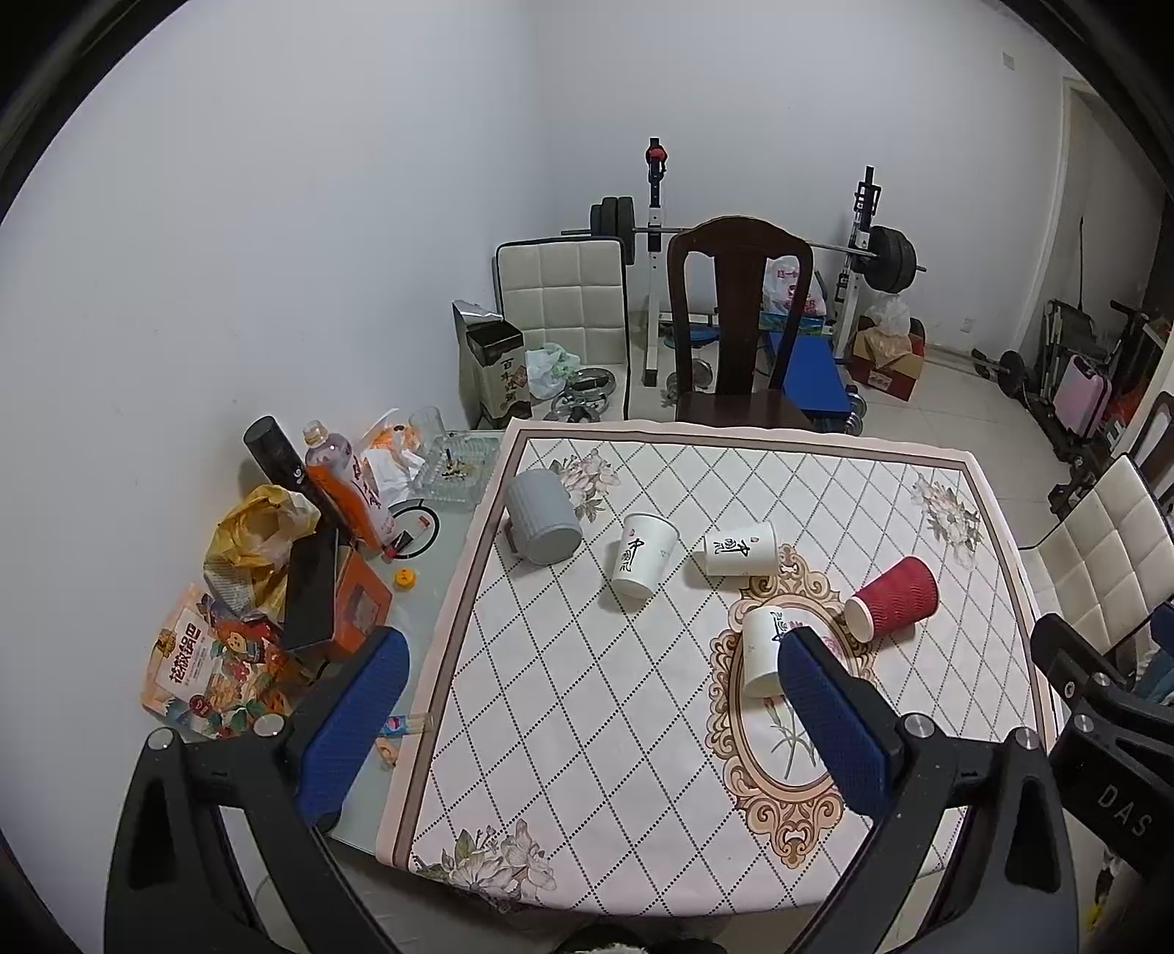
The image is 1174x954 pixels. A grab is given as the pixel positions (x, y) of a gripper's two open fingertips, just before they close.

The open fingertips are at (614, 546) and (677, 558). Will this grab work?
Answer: Yes

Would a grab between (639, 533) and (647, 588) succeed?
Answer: No

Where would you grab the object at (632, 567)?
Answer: [[611, 551], [675, 567]]

